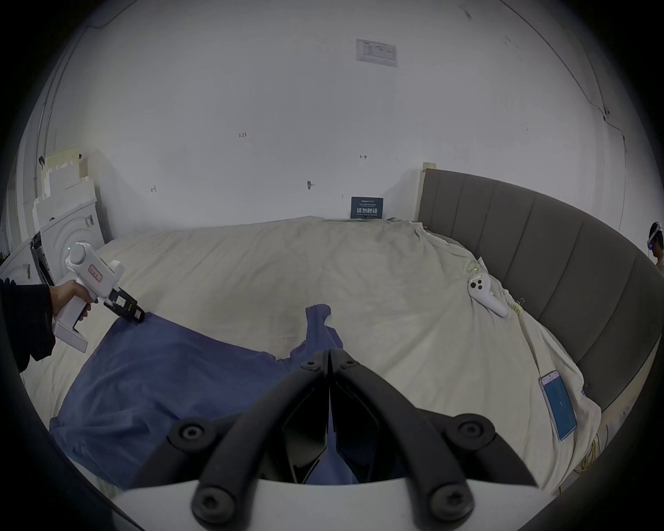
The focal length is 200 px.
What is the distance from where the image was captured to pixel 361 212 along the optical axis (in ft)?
3.369

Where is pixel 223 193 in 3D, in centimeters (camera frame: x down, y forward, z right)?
(-38.4, 88.7, -57.3)

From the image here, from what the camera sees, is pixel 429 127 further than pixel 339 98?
Yes

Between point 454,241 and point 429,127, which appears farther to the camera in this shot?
point 429,127

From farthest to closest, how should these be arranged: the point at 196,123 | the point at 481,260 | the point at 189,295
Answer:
the point at 196,123 → the point at 481,260 → the point at 189,295

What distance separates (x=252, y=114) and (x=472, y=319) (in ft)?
3.800

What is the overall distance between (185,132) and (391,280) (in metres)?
1.205

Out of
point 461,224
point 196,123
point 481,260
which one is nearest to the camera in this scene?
point 481,260

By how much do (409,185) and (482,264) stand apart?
25.59 inches

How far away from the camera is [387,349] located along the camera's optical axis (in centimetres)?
30.1

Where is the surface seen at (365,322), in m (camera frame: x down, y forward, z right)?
(0.105, 0.356, 0.061)

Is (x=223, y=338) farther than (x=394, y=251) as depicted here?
No

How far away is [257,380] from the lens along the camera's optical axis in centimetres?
23.8

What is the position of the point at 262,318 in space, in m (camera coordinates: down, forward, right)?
(0.101, 0.358, -0.136)

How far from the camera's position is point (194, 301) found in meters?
0.380

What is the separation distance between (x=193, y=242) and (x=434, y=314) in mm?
887

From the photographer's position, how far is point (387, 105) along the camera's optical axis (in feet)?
2.474

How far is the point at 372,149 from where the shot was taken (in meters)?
0.871

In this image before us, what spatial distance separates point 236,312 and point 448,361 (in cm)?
40.8

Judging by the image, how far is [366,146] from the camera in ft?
2.828

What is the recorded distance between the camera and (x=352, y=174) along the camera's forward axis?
928 millimetres

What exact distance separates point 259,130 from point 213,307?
2.795 ft

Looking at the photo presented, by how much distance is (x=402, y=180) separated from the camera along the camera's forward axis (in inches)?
37.76
